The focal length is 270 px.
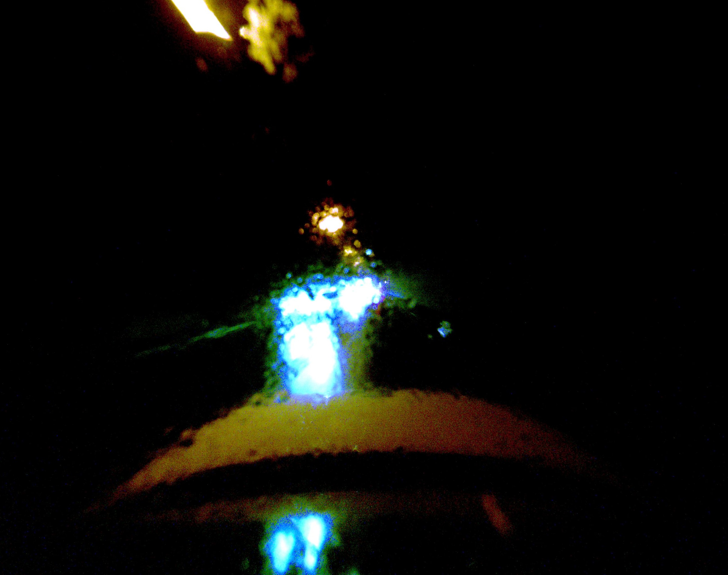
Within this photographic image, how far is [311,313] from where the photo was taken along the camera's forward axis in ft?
49.6

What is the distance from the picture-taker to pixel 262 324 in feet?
40.8

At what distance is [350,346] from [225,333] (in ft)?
16.5

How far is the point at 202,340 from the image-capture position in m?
8.23

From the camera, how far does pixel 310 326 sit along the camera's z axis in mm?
15082

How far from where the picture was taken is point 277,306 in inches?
749

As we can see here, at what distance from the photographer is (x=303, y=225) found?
14862 mm

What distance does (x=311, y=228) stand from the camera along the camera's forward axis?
1549cm

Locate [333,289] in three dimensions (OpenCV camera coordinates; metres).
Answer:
(-1.99, 0.20, 15.40)

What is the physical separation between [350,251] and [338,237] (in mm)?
5857

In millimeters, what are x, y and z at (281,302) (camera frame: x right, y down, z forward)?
(-6248, 1158, 19415)

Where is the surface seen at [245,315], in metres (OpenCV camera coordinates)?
(-6.30, 1.50, 13.88)

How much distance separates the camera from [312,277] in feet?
50.3

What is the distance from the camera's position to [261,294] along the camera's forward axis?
54.1ft
